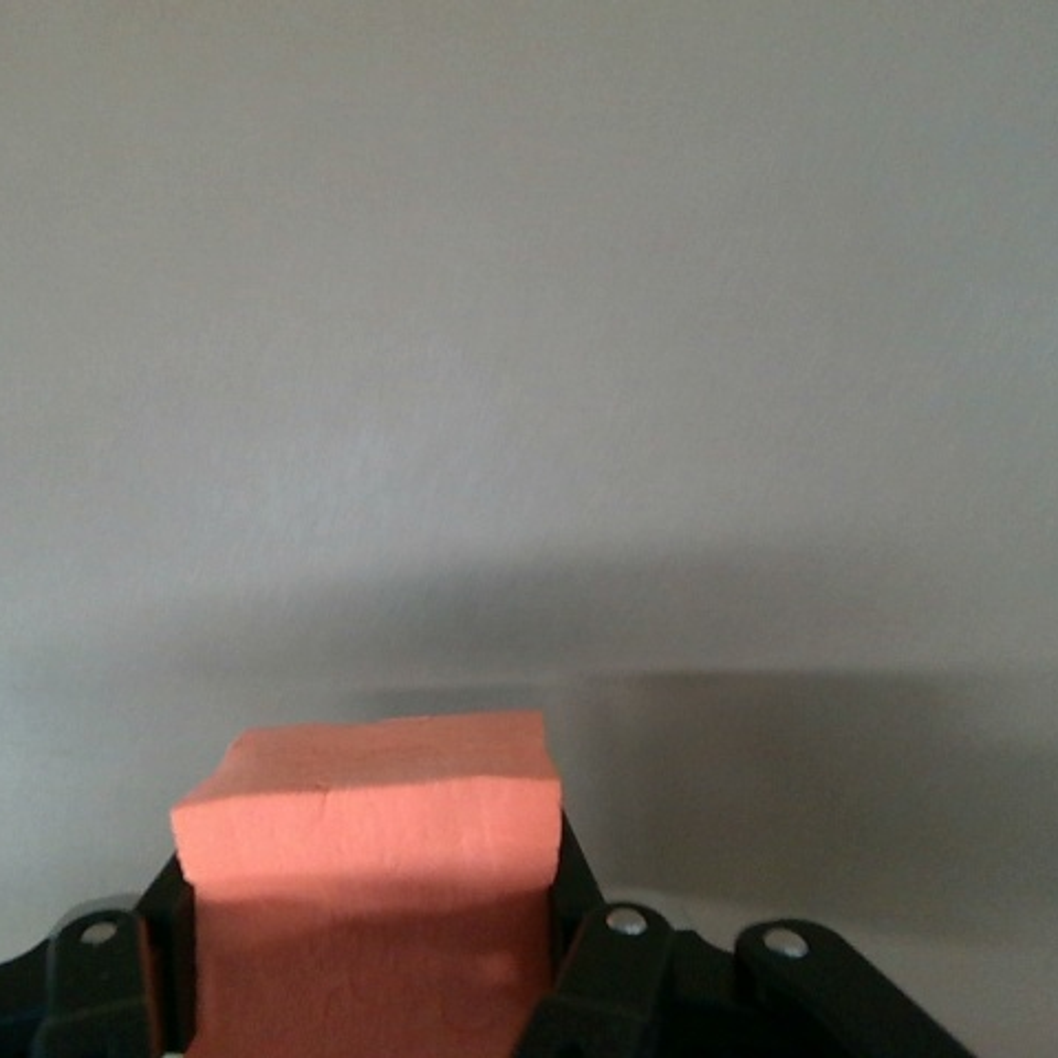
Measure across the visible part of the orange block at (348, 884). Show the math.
True size ≈ 5.3 cm
Opposite edges: (192, 884), (549, 884)
Apparent size = 549 − 192 = 357 px
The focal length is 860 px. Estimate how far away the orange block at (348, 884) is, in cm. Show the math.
Distance from the camera = focal length × true size ÷ apparent size = 860 × 5.3 ÷ 357 = 12.8 cm
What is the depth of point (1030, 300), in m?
0.18
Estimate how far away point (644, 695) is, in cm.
22.5
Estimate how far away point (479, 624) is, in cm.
24.8
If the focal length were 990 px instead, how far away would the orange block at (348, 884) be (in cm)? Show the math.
Distance from the camera = focal length × true size ÷ apparent size = 990 × 5.3 ÷ 357 = 14.7 cm
